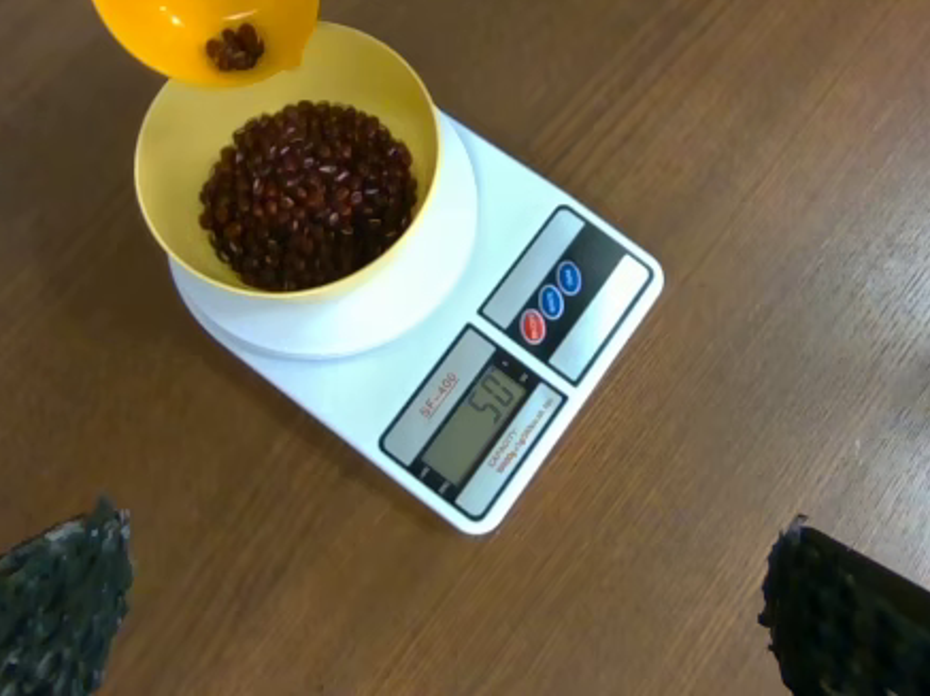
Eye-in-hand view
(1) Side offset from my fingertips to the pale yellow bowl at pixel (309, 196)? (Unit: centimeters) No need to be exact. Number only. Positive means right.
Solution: -6
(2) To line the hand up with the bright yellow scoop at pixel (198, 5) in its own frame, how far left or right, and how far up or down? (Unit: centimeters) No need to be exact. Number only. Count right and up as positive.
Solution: (-8, 6)
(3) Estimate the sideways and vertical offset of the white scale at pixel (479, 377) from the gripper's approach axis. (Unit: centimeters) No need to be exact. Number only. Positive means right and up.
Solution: (1, -9)
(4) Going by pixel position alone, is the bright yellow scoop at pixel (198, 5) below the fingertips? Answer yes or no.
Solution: no
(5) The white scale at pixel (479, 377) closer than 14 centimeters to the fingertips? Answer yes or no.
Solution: no
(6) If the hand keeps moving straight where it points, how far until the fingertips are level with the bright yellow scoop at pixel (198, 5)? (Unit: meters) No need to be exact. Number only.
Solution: 0.18
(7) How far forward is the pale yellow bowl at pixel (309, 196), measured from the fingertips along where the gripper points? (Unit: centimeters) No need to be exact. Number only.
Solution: 22
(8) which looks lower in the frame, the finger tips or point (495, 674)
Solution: point (495, 674)
